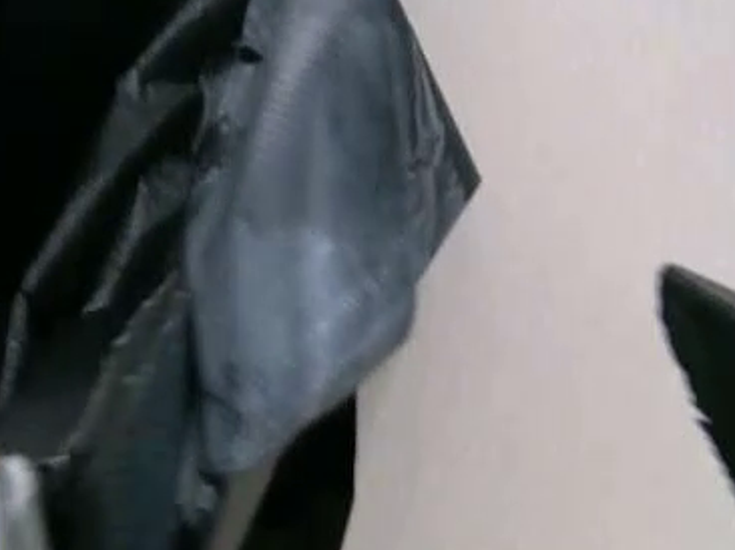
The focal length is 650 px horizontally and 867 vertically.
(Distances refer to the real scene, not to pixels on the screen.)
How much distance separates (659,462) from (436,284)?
4.39 inches

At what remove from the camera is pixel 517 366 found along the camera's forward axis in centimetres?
27.9

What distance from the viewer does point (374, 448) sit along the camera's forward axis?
0.276 meters

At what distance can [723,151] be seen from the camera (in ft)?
0.937

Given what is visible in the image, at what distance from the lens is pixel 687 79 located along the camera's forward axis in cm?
28.6

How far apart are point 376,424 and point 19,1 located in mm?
181

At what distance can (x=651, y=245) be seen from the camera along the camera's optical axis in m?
0.283

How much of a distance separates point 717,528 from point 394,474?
14.0cm

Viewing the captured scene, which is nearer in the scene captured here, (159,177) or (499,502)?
(159,177)

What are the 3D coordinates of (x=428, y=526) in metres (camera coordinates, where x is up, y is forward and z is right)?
(-0.079, 0.274, 0.026)

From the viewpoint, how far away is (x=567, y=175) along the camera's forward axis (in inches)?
11.11

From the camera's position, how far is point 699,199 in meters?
0.285

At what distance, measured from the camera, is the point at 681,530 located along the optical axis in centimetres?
28.0

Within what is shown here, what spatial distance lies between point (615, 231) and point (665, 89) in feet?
0.170

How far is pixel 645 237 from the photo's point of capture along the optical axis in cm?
28.3

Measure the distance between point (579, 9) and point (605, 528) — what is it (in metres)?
0.168

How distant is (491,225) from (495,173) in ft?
0.055

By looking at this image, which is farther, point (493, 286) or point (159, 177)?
point (493, 286)

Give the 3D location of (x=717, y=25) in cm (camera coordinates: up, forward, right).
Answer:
(8.2, 28.7, 15.3)

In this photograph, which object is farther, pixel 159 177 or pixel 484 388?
pixel 484 388

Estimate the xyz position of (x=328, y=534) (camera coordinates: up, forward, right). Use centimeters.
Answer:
(-8.1, 27.0, -1.6)
